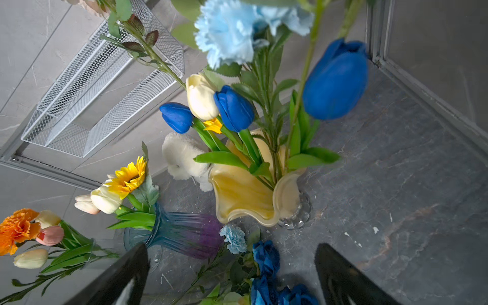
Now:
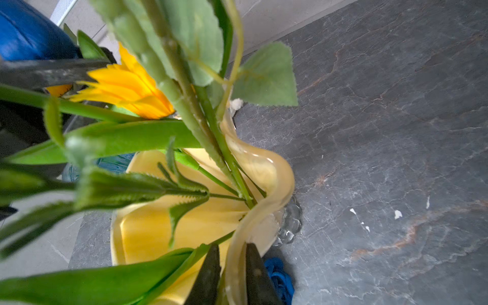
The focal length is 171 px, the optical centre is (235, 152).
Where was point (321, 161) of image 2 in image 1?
[315, 200]
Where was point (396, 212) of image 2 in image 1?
[374, 228]
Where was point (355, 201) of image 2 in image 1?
[346, 226]
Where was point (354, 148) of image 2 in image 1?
[335, 187]
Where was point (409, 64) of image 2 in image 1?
[352, 128]
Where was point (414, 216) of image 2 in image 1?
[385, 229]
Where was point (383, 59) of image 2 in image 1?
[337, 125]
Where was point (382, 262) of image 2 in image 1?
[377, 269]
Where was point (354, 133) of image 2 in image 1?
[332, 176]
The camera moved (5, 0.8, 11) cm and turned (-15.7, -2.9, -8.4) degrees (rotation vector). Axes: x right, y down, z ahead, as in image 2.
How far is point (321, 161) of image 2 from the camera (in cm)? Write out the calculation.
Match in image 1: (315, 200)
Lens distortion: small
With the camera's turn undone = (315, 200) rotated by (15.7, 2.9, 8.4) degrees = (317, 164)
Parallax in x = 317 − 321 = -4 px, too small to triangulate
Depth by eye ≈ 28.5 cm
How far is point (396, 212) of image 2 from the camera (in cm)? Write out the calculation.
Match in image 1: (374, 228)
Lens distortion: small, but non-square pixels can throw off triangulation
Depth by eye ≈ 22.2 cm
